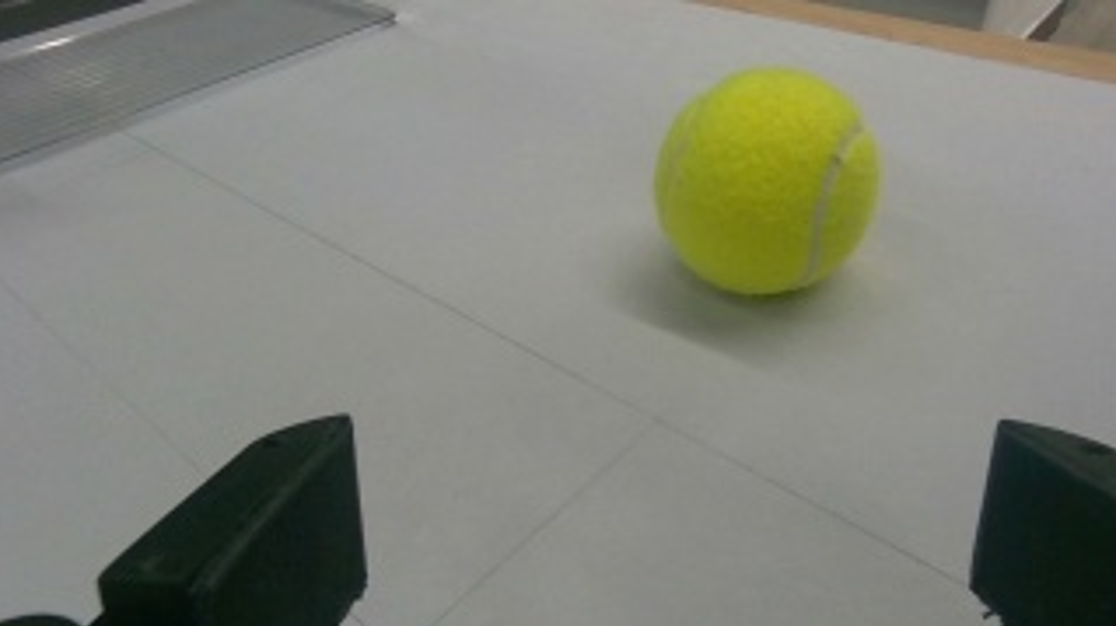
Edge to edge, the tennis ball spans 6.3 cm.
